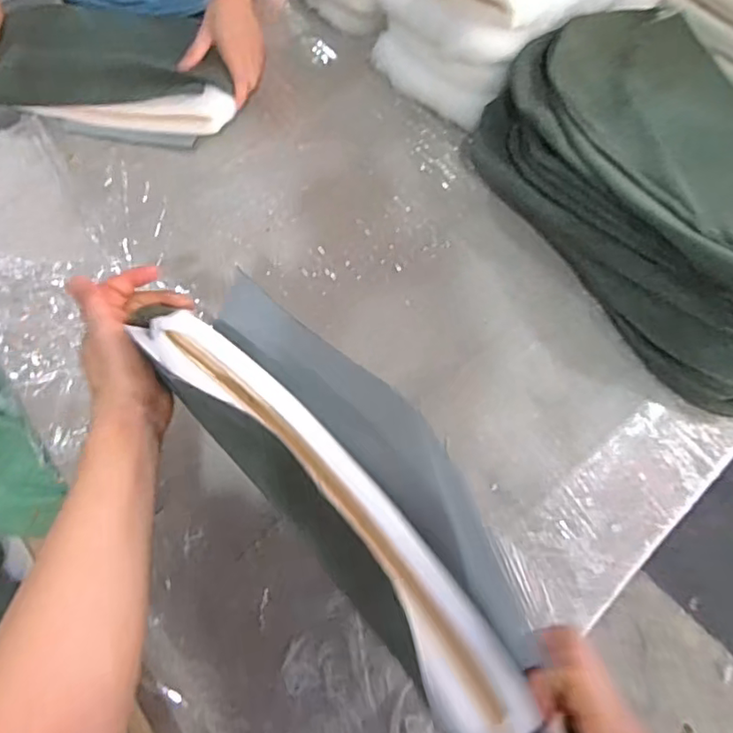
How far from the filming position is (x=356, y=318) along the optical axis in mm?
756

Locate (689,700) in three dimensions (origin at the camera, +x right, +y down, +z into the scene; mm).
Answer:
(606, 620, 1330)

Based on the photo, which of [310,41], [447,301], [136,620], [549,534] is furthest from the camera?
[310,41]

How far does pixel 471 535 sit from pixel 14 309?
62.9cm

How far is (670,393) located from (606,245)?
0.182 meters

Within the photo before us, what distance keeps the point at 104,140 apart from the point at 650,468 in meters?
0.842

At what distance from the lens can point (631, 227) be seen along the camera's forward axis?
677mm

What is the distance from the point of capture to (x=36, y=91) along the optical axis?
804mm

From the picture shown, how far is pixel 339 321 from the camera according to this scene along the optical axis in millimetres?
752

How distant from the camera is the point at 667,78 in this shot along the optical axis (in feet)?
2.472

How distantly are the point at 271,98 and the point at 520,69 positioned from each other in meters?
0.379

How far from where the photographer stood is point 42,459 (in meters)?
0.682

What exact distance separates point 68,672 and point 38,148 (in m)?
0.771

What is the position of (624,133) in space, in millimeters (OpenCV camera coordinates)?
(309, -286, 711)

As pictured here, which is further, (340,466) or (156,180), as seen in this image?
(156,180)

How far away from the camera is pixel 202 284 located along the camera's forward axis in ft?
2.464

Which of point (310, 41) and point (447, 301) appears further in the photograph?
point (310, 41)

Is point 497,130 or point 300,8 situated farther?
point 300,8

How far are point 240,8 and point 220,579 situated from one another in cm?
74.6

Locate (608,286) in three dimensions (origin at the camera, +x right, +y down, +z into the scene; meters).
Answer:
(0.281, -0.102, 0.722)

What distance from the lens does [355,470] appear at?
0.446 metres

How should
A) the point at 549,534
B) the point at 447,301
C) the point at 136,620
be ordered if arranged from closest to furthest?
1. the point at 136,620
2. the point at 549,534
3. the point at 447,301

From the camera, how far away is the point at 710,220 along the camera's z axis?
67.3cm
